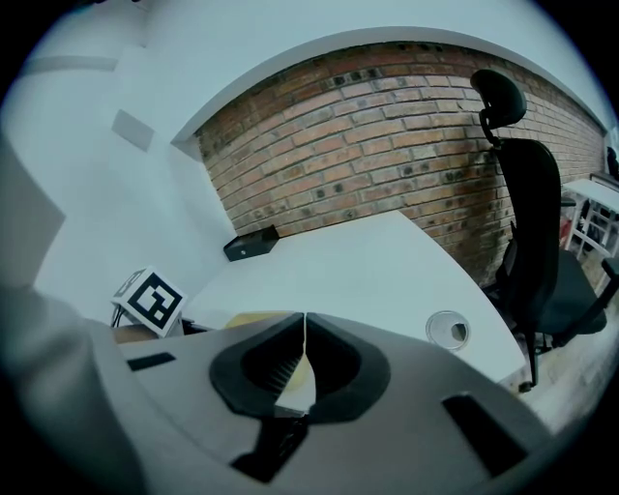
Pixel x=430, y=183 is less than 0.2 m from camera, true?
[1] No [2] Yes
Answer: 1
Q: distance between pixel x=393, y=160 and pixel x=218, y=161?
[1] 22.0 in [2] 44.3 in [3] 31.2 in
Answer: 3
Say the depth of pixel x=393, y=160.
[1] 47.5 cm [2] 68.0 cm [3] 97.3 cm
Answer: 1
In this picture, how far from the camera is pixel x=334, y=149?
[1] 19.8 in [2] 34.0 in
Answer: 1
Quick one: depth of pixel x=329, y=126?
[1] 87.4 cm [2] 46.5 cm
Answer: 2
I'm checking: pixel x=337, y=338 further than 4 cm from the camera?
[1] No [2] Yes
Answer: 2
